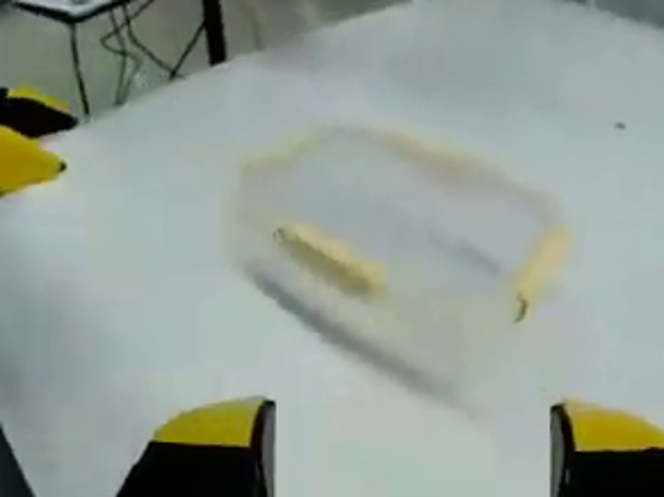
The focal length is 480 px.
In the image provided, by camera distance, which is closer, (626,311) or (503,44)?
(626,311)

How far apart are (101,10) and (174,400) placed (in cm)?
47.4

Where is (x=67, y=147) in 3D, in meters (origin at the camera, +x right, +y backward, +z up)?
(-0.306, -0.486, 0.105)

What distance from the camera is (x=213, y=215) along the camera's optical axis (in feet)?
1.221

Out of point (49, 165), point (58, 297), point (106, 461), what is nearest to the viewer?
point (49, 165)

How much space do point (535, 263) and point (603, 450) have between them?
242mm

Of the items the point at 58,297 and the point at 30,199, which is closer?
the point at 58,297

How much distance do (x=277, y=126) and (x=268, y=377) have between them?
290mm

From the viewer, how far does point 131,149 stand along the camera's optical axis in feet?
1.530

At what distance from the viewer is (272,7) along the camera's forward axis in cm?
383.1

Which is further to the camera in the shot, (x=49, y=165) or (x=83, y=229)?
(x=83, y=229)

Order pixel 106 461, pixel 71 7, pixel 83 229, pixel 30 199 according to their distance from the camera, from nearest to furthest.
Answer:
pixel 106 461, pixel 83 229, pixel 30 199, pixel 71 7

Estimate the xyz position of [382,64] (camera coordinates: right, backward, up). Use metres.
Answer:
(0.061, -0.589, 0.236)

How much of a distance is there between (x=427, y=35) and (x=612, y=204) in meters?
0.458

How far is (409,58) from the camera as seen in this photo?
608mm

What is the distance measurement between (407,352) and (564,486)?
7.38 inches

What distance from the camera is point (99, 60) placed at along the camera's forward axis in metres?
0.961

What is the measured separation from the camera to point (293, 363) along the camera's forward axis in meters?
0.267

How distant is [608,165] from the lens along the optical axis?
1.276ft

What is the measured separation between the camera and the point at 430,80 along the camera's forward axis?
54.4 cm

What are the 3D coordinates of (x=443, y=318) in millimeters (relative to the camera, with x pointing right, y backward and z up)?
(66, -281, -42)

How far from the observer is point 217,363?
26.9 centimetres

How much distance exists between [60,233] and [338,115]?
29.7 cm
